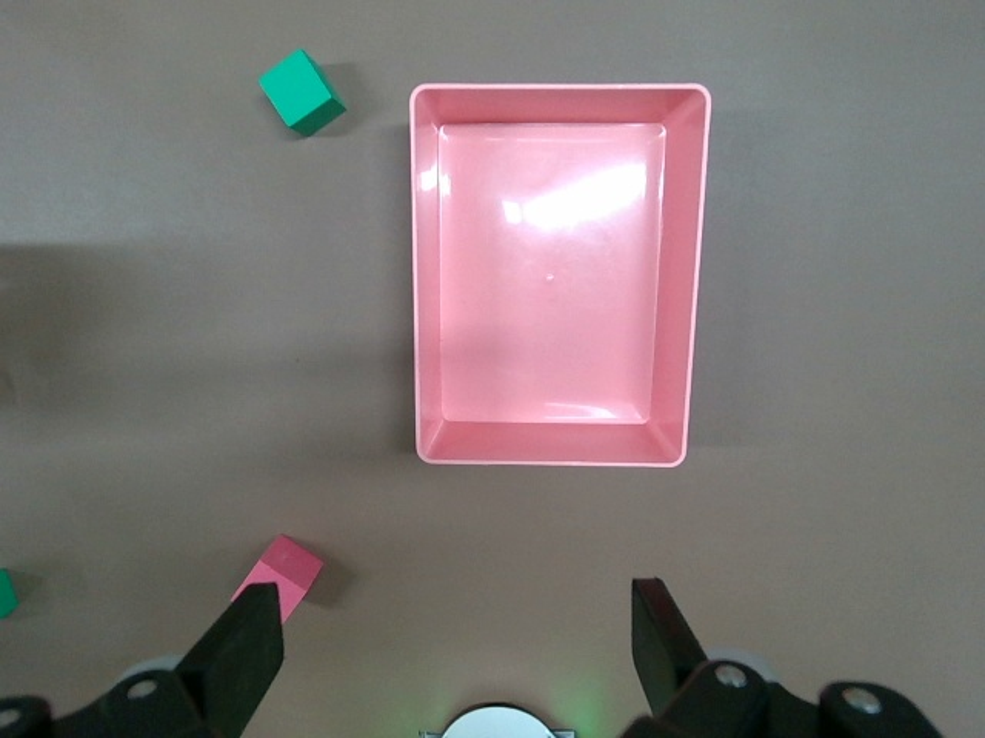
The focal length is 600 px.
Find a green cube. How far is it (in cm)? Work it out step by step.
Location: (305, 100)
Edge pixels: (277, 111), (326, 77)
Size in pixels = √((326 - 277)² + (111 - 77)²) = 60 px
True size ≈ 5.4 cm
Distance from the camera = focal length × true size / size in pixels = 600 × 5.4 / 60 = 54.0 cm
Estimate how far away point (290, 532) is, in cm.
66.9
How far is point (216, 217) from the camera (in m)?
0.596
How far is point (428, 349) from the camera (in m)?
0.563
